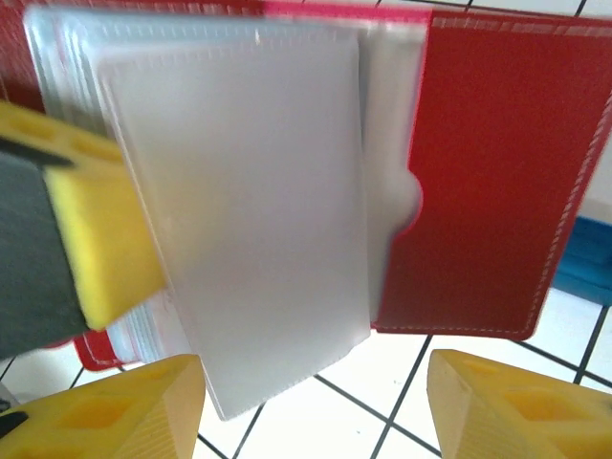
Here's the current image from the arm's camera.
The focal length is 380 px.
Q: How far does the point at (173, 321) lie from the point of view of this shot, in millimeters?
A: Close to 102 mm.
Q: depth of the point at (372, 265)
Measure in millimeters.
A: Around 124 mm.
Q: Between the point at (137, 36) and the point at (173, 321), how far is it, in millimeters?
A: Straight line: 69 mm.
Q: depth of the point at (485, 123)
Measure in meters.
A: Somewhere near 0.11 m.
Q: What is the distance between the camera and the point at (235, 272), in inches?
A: It's about 4 in away.
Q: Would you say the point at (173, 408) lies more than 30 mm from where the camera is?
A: Yes
